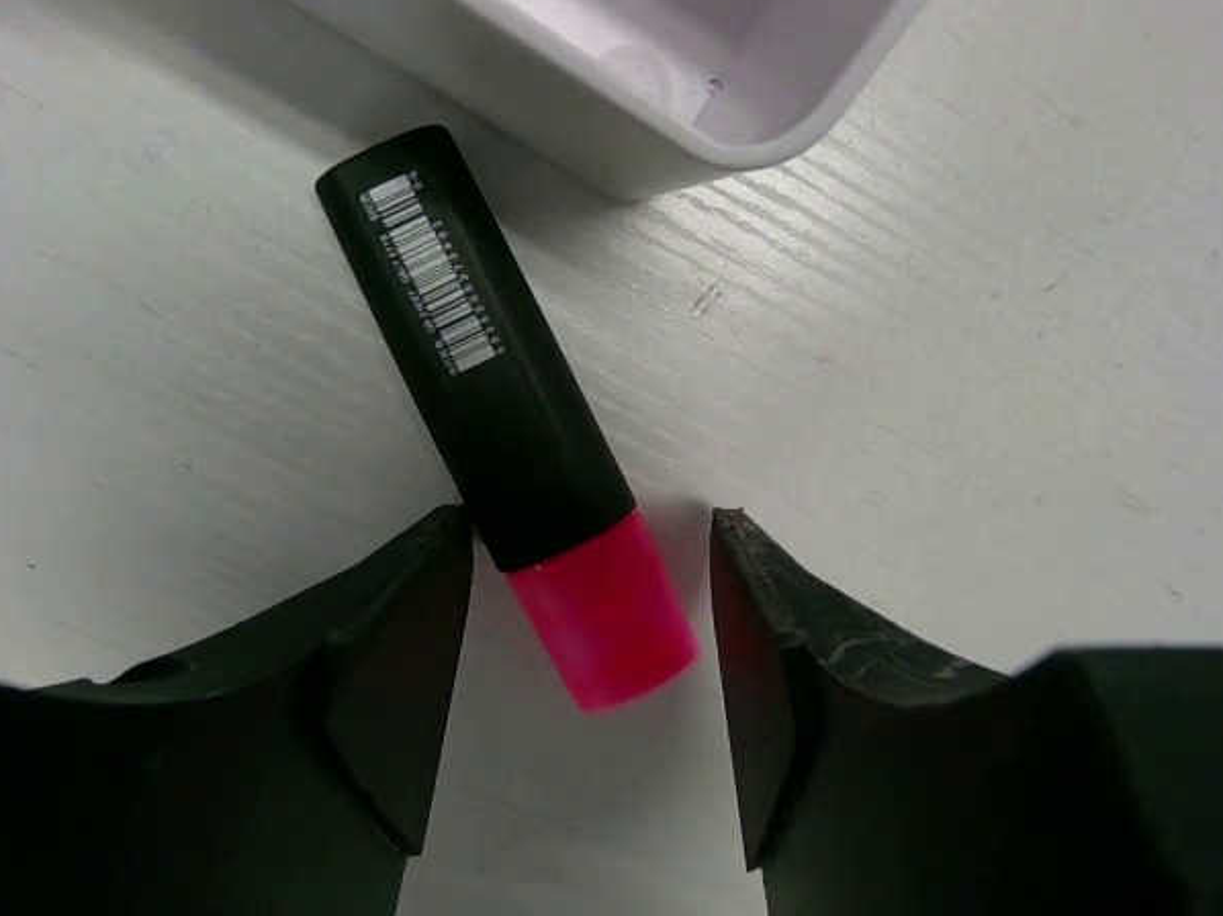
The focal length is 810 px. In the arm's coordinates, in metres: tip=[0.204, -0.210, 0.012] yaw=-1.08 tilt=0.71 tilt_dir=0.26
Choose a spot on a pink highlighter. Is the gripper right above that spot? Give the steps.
Pink highlighter: at (475, 348)
Where the gripper would land: (587, 523)
Error right in the image ~ -0.021 m
Error up in the image ~ 0.034 m
Image right, in the arm's axes = (cos(yaw), sin(yaw)) = (cos(-1.08), sin(-1.08)) = (0.471, -0.882)
Image up, in the arm's axes = (-sin(yaw), cos(yaw)) = (0.882, 0.471)
Move = error right * image right + error up * image up = -0.021 * (0.471, -0.882) + 0.034 * (0.882, 0.471) = (0.020, 0.035) m
Goal = tip + move = (0.204, -0.210) + (0.020, 0.035) = (0.224, -0.175) m
Distance to move = sqrt(0.020**2 + 0.035**2) = 0.040 m
Lined up (within 0.02 m)? 0.040 >= 0.02, so no
